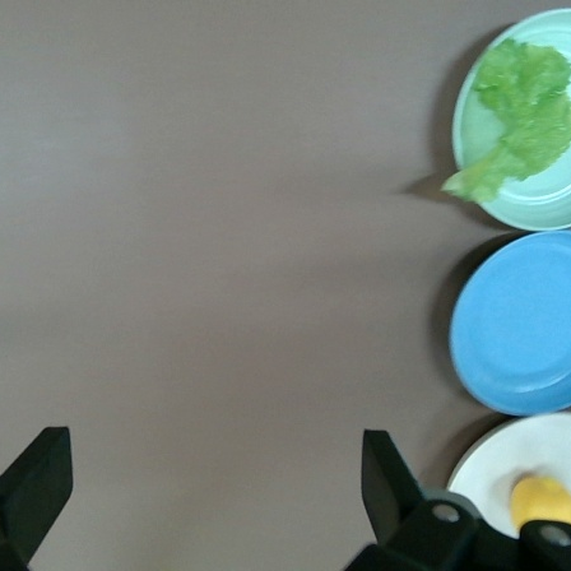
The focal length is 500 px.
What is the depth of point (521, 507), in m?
0.54
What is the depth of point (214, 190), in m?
0.47
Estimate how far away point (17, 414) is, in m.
0.51
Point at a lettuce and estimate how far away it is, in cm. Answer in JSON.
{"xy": [521, 79], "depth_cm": 44.4}
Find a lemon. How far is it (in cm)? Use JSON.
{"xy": [539, 497], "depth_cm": 52.9}
